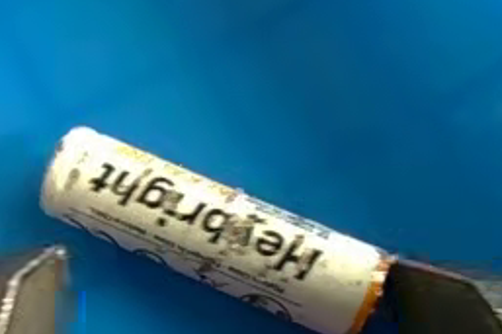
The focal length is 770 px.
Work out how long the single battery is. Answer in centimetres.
~4.9 cm
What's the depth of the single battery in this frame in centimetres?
~10.4 cm
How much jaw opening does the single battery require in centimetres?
~1.3 cm
